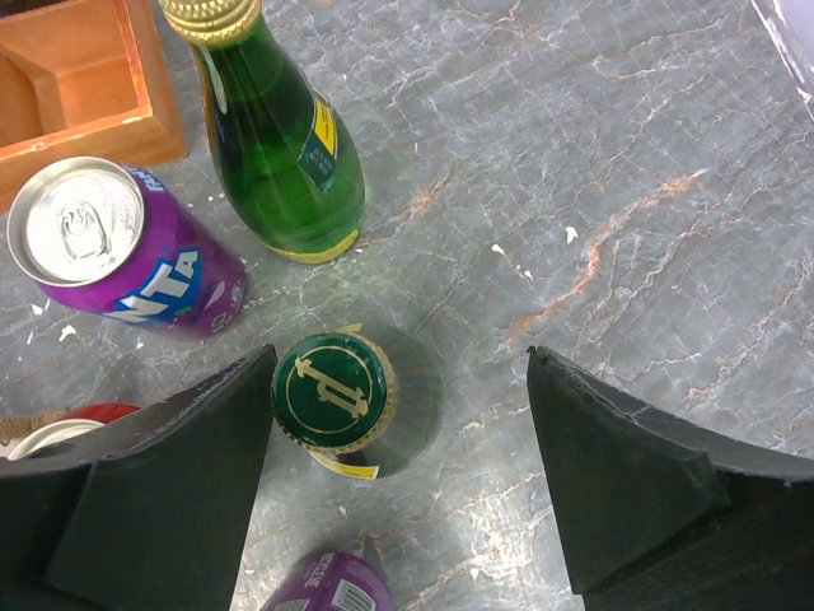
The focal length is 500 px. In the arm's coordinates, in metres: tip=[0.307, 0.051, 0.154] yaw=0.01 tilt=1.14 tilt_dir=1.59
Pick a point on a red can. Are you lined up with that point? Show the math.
Red can: at (51, 428)
Going straight down, the gripper lands at: (400, 363)
Error right in the image ≈ -0.125 m
Error up in the image ≈ -0.019 m
Image right, in the arm's axes = (cos(yaw), sin(yaw)) = (cos(0.01), sin(0.01)) = (1.000, 0.010)
Image up, in the arm's axes = (-sin(yaw), cos(yaw)) = (-0.010, 1.000)
Move = error right · image right + error up · image up = -0.125 · (1.000, 0.010) + (-0.019) · (-0.010, 1.000) = (-0.125, -0.020) m
Goal = tip + move = (0.307, 0.051) + (-0.125, -0.020) = (0.182, 0.031) m
Length of the move = √((-0.125)² + (-0.020)²) = 0.127 m
Lined up (within 0.02 m)? 0.127 ≥ 0.02, so no
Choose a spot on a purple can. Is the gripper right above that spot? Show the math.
Purple can: at (120, 253)
Going straight down, the gripper lands at: (400, 363)
Error right in the image ≈ -0.110 m
Error up in the image ≈ 0.047 m
Image right, in the arm's axes = (cos(yaw), sin(yaw)) = (cos(0.01), sin(0.01)) = (1.000, 0.010)
Image up, in the arm's axes = (-sin(yaw), cos(yaw)) = (-0.010, 1.000)
Move = error right · image right + error up · image up = -0.110 · (1.000, 0.010) + 0.047 · (-0.010, 1.000) = (-0.110, 0.046) m
Goal = tip + move = (0.307, 0.051) + (-0.110, 0.046) = (0.197, 0.097) m
Length of the move = √((-0.110)² + 0.046²) = 0.119 m
Lined up (within 0.02 m)? 0.119 ≥ 0.02, so no
